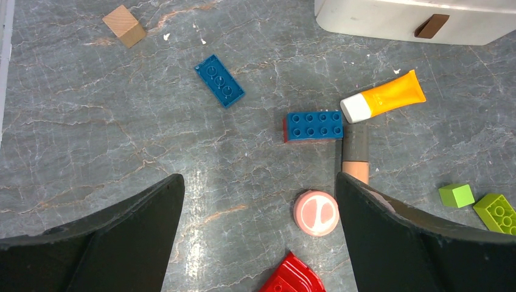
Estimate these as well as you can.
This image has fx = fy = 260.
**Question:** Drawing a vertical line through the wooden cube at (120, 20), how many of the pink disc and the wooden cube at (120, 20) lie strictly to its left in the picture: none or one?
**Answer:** none

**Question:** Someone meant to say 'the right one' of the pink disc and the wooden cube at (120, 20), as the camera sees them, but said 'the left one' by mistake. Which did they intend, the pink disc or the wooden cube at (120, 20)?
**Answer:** the pink disc

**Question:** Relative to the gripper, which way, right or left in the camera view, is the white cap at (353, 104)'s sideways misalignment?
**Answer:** right

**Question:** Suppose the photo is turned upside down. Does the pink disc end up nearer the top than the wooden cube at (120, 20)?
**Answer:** yes

